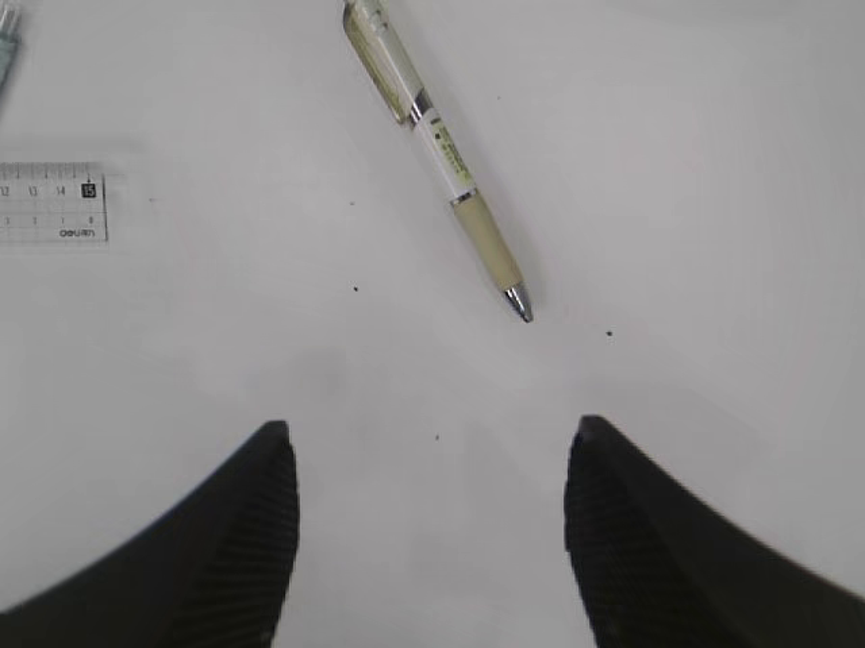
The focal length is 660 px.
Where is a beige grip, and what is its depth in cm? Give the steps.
Pixel: (473, 212)
Edges: (465, 199), (514, 285)
Size in pixels = √((514 − 465)² + (285 − 199)²) = 99 px
True size ≈ 3.7 cm
Distance from the camera = focal length × true size ÷ size in pixels = 660 × 3.7 ÷ 99 = 24.7 cm
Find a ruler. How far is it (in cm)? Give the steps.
Pixel: (52, 201)
Edges: (54, 164), (54, 245)
Size in pixels = 245 − 164 = 81 px
True size ≈ 2.9 cm
Distance from the camera = focal length × true size ÷ size in pixels = 660 × 2.9 ÷ 81 = 23.6 cm
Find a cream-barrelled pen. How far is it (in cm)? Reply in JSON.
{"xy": [371, 33], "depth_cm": 23.6}
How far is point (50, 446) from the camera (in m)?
0.26
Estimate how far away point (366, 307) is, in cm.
25.9
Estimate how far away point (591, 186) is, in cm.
25.5
